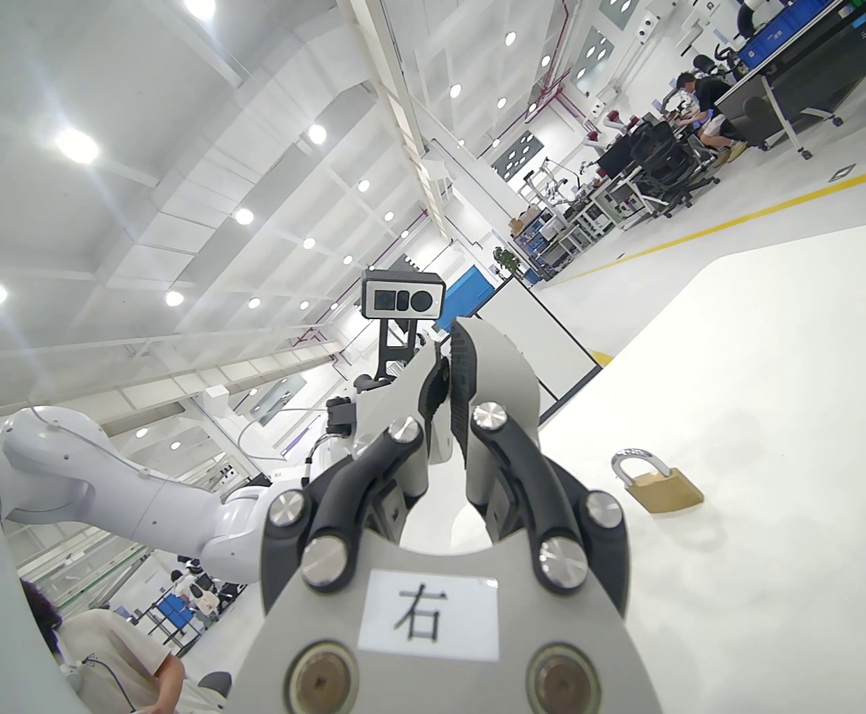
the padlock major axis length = 0.063 metres.
